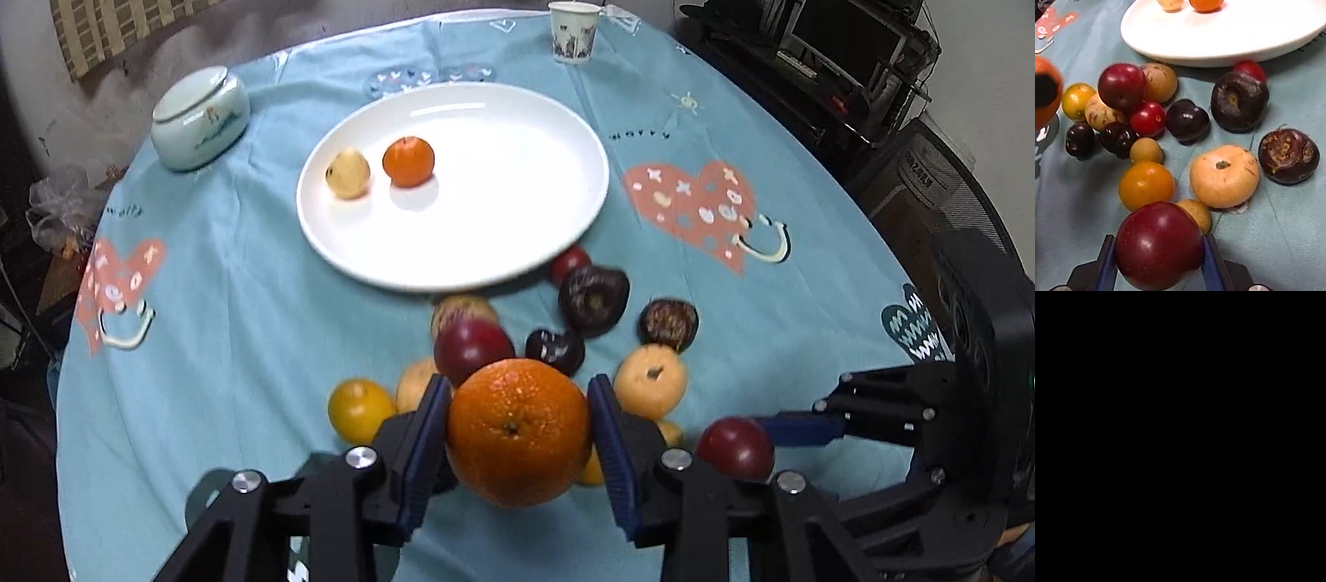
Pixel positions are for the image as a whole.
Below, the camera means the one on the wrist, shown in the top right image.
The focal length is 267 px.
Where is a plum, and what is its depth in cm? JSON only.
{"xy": [1159, 245], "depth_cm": 10.0}
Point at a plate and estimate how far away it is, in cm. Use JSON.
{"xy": [1274, 26], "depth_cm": 24.0}
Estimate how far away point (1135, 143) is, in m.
0.20
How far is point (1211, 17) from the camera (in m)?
0.28
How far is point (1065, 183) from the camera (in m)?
0.23
